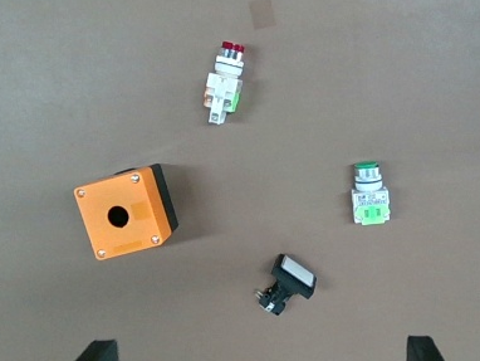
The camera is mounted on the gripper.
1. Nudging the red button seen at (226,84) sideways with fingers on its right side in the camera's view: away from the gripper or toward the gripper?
Away from the gripper
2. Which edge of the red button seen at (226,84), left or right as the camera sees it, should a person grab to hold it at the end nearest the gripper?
Right
